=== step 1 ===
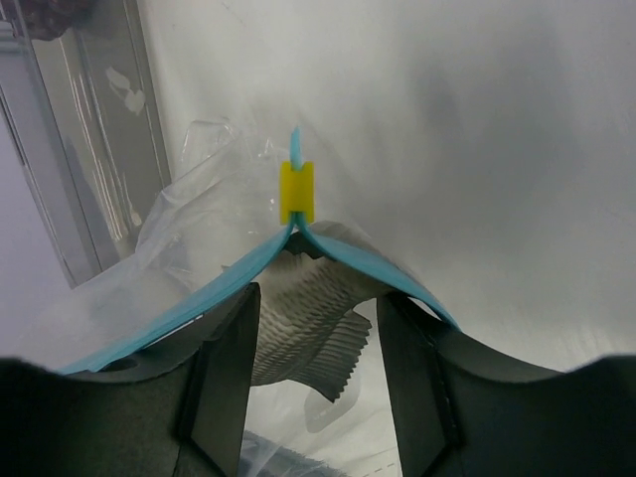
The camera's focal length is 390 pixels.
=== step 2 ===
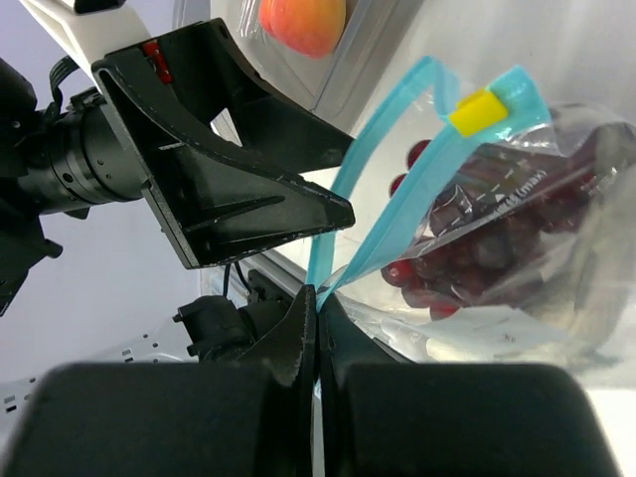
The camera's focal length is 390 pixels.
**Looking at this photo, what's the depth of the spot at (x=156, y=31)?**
59.5 centimeters

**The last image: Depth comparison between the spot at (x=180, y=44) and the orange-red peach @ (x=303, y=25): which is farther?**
The orange-red peach @ (x=303, y=25)

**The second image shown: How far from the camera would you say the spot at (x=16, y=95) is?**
19.3 centimeters

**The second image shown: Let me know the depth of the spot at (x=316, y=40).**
35.5 centimeters

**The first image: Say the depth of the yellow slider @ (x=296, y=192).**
14.5 centimeters

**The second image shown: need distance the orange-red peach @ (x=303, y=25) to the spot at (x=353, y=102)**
8.6 centimeters

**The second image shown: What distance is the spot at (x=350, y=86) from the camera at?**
39.0 centimeters

